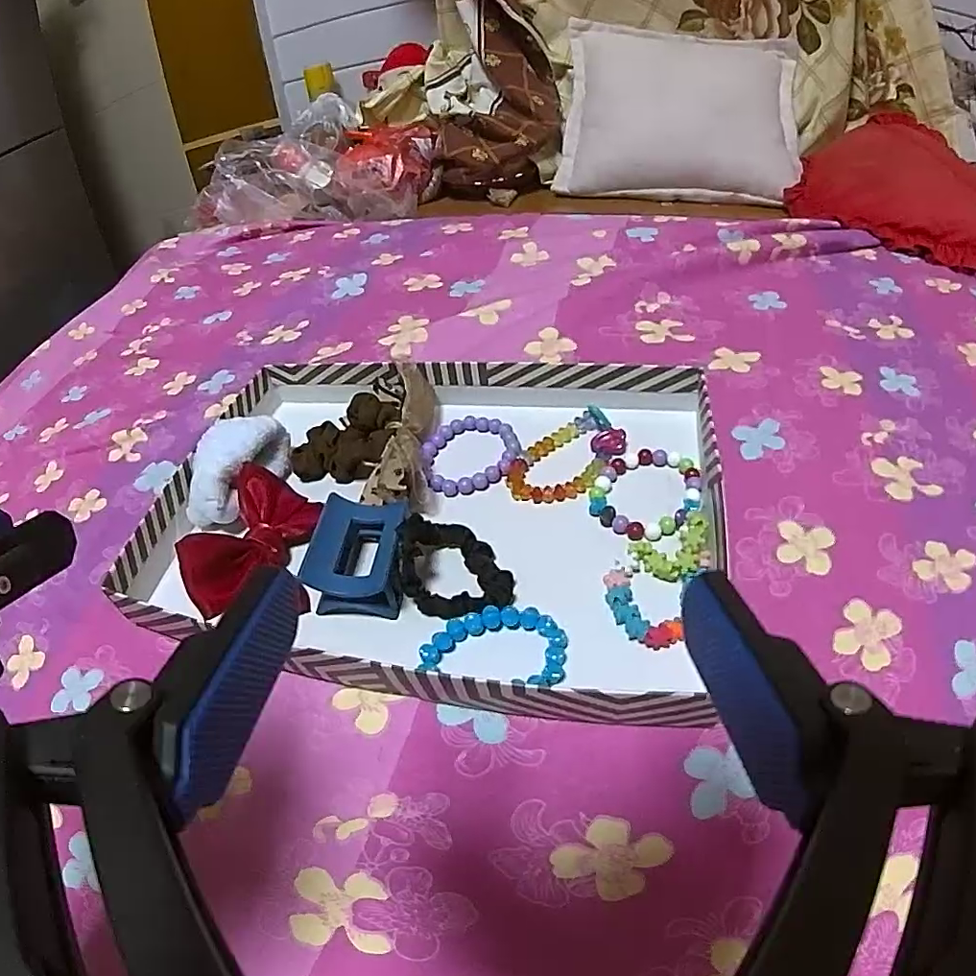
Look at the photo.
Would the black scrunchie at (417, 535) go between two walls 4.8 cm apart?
no

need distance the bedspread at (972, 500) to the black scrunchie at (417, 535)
34.9 cm

